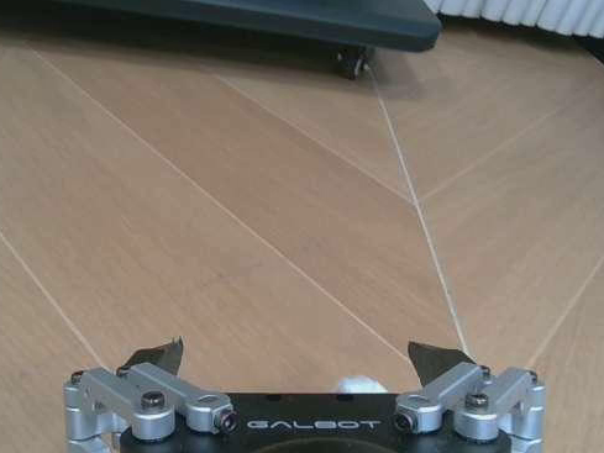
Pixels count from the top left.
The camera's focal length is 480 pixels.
I need to know: is pixel (494,342) nearer the camera than pixel (447,89) is? Reply YES or NO.
YES

Which object, pixel (9,104) or pixel (19,388), has more distance to the camera?
pixel (9,104)

From the camera's point of view, is pixel (372,306) or pixel (530,59) farther away?
pixel (530,59)

How far back from the lens is pixel (330,10)? Round it.
about 0.50 metres

How far is pixel (530,59) from pixel (19,388)? Round it.
about 0.82 metres

